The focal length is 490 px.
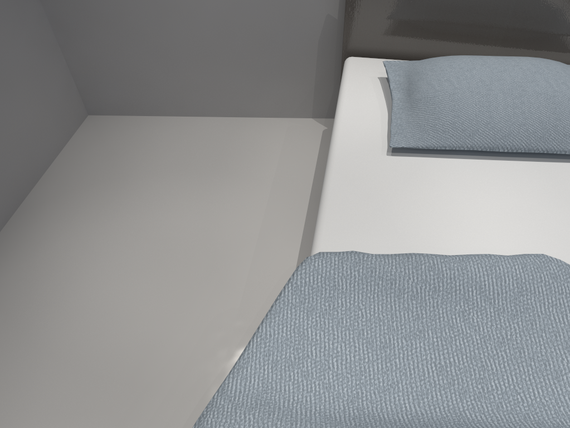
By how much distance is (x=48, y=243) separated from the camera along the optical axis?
75.9 inches

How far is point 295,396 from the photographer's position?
1057 millimetres

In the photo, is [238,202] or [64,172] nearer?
[238,202]

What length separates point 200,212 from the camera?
2.00m

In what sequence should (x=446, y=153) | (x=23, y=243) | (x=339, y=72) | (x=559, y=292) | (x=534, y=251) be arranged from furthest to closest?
(x=339, y=72)
(x=23, y=243)
(x=446, y=153)
(x=534, y=251)
(x=559, y=292)

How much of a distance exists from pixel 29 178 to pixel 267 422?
1624 millimetres

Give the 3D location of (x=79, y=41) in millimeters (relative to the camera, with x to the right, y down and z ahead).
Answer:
(-882, -739, 2120)

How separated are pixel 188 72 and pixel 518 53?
1.36 meters

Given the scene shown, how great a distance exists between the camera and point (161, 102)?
92.4 inches

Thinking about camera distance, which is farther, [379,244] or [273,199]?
[273,199]

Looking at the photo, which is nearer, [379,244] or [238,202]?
[379,244]

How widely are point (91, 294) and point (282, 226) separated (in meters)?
0.75

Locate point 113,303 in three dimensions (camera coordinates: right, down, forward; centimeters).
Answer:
(-60, 32, 174)

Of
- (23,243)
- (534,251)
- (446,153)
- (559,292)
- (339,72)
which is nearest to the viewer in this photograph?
(559,292)

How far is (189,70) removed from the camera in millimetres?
2196

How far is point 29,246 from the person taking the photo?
1.92 m

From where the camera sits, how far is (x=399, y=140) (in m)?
1.55

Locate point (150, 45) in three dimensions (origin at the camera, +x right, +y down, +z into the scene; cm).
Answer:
(-58, -72, 211)

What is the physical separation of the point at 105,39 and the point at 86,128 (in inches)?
18.2

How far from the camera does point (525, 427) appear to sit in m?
0.97

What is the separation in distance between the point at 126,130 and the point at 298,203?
94 cm

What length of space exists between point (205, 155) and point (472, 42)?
1182 mm

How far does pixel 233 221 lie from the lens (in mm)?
1968
